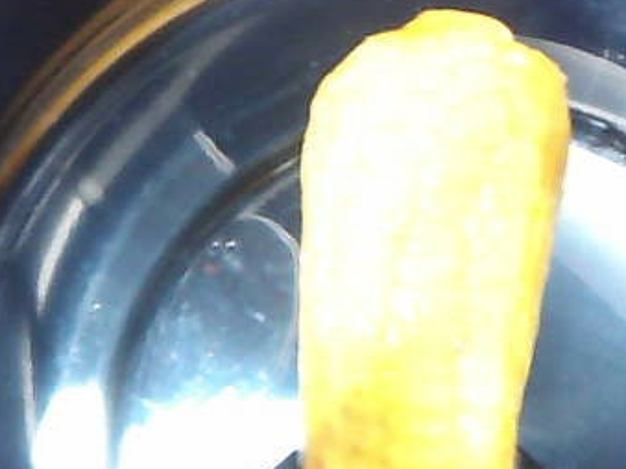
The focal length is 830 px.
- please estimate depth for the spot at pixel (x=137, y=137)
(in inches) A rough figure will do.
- 6 inches
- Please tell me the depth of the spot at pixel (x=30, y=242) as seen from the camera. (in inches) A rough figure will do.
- 6 inches
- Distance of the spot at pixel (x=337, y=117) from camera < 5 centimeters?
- no
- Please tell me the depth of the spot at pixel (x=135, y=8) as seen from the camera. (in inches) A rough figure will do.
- 5 inches
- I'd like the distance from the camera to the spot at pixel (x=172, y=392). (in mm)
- 167 millimeters
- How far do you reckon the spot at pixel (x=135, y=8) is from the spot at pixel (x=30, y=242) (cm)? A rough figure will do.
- 4 centimeters
